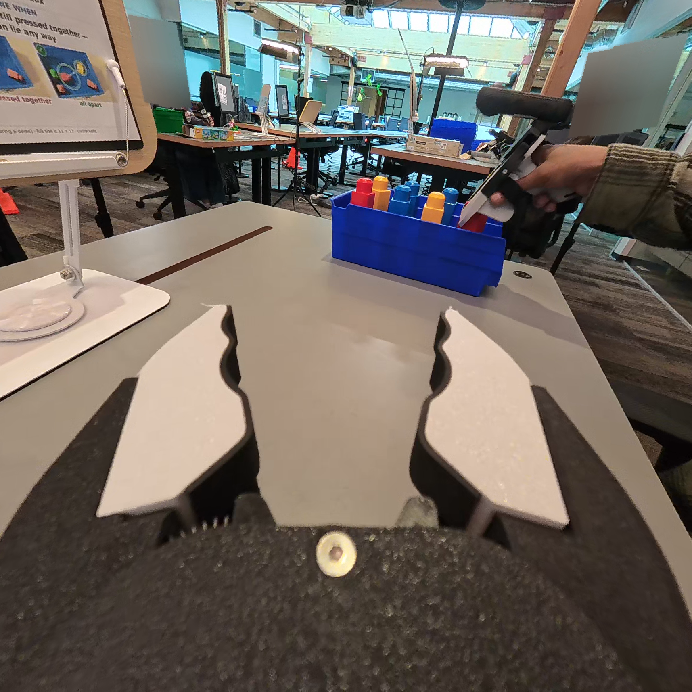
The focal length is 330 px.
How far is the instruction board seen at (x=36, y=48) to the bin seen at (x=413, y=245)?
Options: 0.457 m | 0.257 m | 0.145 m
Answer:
0.457 m
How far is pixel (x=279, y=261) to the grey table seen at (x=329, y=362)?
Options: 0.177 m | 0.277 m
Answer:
0.277 m
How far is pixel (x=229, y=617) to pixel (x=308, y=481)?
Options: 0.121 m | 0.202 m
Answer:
0.202 m
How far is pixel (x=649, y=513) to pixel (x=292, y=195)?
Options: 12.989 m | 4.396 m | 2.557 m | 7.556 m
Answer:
4.396 m
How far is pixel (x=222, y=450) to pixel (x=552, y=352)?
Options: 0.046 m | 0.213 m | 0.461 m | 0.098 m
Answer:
0.461 m
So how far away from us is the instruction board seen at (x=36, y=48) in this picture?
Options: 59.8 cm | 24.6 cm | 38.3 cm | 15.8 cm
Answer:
24.6 cm
